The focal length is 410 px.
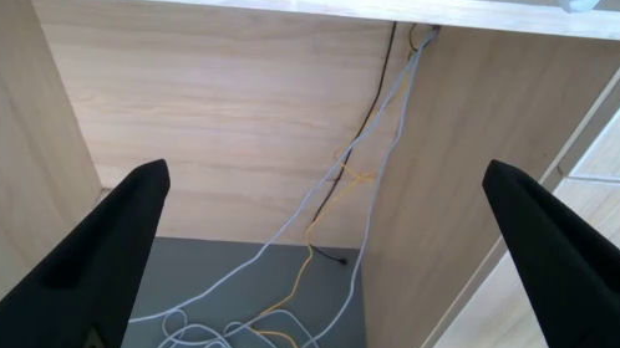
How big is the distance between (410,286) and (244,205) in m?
0.536

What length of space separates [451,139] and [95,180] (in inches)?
34.47

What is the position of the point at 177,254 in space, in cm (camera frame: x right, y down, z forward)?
(-38.9, 23.9, 121.6)

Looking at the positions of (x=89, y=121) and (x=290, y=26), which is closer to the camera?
(x=290, y=26)

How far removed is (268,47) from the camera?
833mm

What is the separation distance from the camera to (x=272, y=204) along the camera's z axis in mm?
1141

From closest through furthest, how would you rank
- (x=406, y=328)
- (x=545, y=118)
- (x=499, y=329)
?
1. (x=545, y=118)
2. (x=499, y=329)
3. (x=406, y=328)

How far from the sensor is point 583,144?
0.353 meters

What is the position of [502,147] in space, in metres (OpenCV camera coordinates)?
(0.225, -0.030, 0.494)

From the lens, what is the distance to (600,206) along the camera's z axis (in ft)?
1.242

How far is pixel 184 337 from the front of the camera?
1060 millimetres

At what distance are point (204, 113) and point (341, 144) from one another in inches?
12.71

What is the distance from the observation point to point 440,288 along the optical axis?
24.88 inches

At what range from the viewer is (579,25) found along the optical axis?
26.3cm

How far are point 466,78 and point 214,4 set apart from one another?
45.6cm

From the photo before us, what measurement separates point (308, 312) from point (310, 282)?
0.088 m

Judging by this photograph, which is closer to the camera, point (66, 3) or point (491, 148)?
point (491, 148)

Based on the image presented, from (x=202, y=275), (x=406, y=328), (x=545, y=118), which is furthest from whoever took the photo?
(x=202, y=275)

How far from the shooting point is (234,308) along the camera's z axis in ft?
3.664

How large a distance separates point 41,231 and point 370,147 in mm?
734

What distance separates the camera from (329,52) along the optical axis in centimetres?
83.6

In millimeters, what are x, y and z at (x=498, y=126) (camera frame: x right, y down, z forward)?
(228, -57, 511)

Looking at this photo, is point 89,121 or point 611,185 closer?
point 611,185
